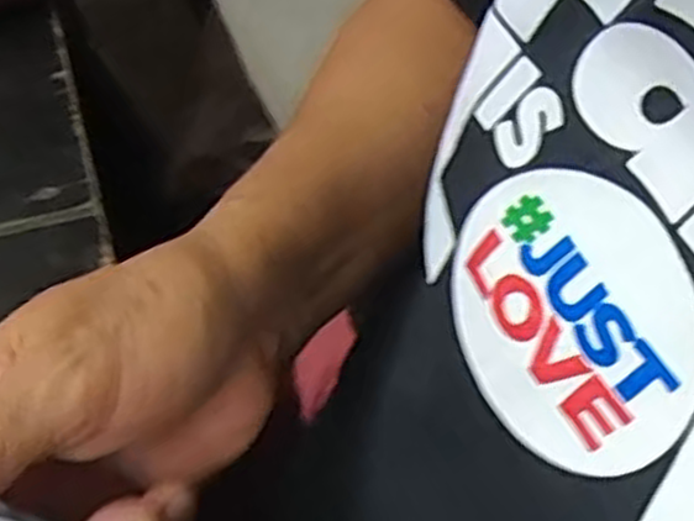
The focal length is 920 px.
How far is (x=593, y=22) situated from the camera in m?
0.205

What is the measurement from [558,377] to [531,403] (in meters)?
0.011

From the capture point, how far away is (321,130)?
0.318m

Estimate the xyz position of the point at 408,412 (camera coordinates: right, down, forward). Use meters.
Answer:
(0.018, 0.044, 0.273)

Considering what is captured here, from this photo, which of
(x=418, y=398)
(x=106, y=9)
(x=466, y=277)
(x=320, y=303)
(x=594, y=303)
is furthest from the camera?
(x=106, y=9)

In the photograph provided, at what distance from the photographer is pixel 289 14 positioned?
78.6 cm

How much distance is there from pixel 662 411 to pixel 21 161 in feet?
1.022

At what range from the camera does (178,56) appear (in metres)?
1.768

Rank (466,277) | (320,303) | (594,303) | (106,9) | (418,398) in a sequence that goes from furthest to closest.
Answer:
(106,9), (320,303), (418,398), (466,277), (594,303)

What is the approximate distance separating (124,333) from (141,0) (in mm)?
1591

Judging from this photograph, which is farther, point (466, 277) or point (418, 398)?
point (418, 398)

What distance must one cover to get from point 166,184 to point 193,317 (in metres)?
0.485

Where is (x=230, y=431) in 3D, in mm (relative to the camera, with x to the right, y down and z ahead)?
(-33, 48, 265)

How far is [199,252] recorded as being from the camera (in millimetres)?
261

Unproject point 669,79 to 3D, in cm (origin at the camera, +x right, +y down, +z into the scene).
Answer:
(6.8, -3.8, 19.1)

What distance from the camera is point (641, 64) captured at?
0.195m

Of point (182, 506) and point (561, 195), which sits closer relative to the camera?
point (561, 195)

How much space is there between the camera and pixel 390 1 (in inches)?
14.63

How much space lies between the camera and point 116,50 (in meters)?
1.675

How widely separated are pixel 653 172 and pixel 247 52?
61.8 centimetres

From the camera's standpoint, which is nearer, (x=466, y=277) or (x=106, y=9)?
(x=466, y=277)

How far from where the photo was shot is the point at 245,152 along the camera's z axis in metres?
0.726

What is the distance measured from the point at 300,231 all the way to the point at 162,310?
0.063 m
